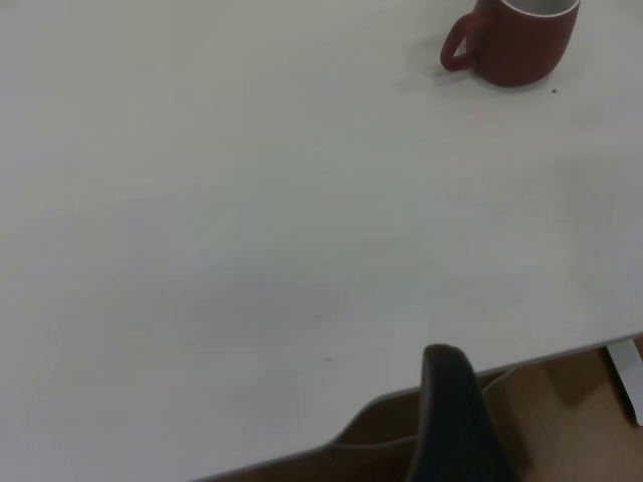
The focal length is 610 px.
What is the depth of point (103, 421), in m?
0.436
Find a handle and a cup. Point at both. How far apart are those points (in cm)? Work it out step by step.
Handle: at (474, 22), depth ≈ 53.2 cm
Cup: at (516, 39), depth ≈ 53.3 cm
Offset across the image ≈ 3.9 cm
Depth offset = 53.3 - 53.2 = 0.1 cm
Distance = √(offset across the image² + depth offset²) = √(3.9² + 0.1²) = 3.9 cm
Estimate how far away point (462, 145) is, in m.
0.557
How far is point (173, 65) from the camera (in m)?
0.586
